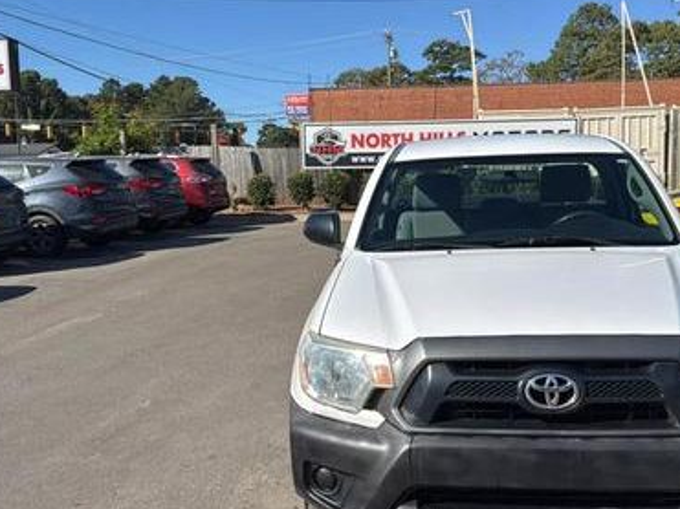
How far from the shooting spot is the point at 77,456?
446 centimetres

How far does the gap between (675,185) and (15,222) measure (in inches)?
625

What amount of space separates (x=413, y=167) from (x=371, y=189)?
32cm

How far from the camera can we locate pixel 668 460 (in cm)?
235

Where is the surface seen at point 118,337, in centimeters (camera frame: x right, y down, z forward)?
(-205, 78, 738)

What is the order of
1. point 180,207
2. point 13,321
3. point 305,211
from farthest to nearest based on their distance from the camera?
point 305,211, point 180,207, point 13,321

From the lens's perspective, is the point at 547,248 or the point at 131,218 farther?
the point at 131,218

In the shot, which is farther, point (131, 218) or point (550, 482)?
point (131, 218)

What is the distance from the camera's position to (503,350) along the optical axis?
2493mm

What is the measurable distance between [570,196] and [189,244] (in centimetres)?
1191

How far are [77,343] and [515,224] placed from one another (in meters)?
4.71

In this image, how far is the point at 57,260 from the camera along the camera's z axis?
43.6 feet

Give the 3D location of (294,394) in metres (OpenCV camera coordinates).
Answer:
(-0.17, 0.52, 2.89)

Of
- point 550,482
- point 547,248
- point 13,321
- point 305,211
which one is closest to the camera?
point 550,482

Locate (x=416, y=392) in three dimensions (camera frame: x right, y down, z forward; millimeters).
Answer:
(254, 455, 2552)

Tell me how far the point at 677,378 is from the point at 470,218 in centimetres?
177

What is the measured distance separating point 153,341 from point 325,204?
16108 mm

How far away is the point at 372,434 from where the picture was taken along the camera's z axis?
2574 millimetres

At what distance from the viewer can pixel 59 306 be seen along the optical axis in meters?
9.04

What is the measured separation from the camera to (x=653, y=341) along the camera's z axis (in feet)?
8.11

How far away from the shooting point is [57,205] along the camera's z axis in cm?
1352

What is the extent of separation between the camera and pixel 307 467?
2.74 metres

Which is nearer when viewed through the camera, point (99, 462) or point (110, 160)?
point (99, 462)
